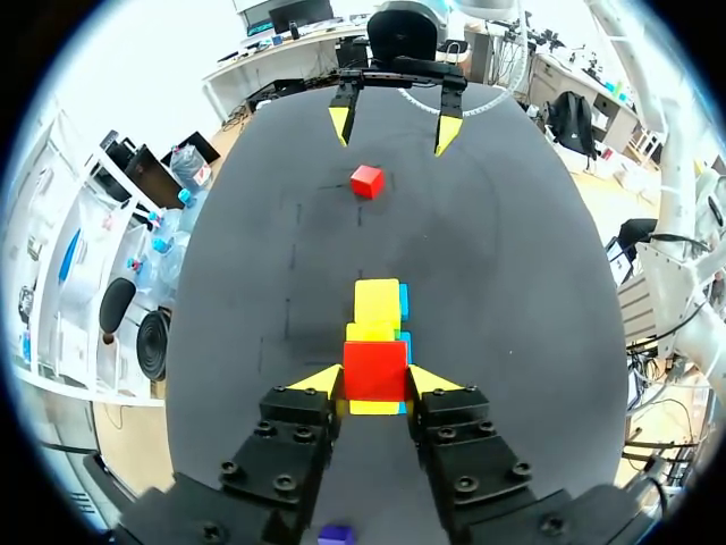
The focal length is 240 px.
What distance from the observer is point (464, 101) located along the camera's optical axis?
0.397m

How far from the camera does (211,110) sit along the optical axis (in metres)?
1.688

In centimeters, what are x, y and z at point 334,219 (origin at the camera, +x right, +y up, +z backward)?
(-5.1, 7.4, -29.8)

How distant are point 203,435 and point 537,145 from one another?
2.383 feet

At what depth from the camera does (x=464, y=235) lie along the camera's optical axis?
0.894 feet

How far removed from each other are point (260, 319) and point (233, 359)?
63 mm

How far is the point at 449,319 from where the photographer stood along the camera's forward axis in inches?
9.36

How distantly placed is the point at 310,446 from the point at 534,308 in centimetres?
26.9

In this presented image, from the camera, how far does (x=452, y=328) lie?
9.22 inches

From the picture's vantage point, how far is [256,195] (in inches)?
13.19

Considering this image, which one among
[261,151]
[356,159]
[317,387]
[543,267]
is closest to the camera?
[317,387]

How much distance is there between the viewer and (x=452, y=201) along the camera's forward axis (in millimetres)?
293

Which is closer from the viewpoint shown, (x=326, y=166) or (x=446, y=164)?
(x=446, y=164)

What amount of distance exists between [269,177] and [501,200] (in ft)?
1.194

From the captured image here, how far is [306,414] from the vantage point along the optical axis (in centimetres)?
7.1

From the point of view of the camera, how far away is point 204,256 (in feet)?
0.995

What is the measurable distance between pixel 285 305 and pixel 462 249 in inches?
8.50

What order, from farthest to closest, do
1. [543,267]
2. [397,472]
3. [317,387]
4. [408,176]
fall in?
[408,176], [543,267], [397,472], [317,387]

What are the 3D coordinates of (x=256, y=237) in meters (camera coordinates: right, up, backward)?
(-0.163, 0.055, -0.302)

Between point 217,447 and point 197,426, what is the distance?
0.041m

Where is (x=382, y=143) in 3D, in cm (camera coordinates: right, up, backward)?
(1.4, 22.1, -35.0)

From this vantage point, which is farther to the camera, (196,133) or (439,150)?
(196,133)

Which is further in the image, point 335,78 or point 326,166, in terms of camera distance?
point 335,78
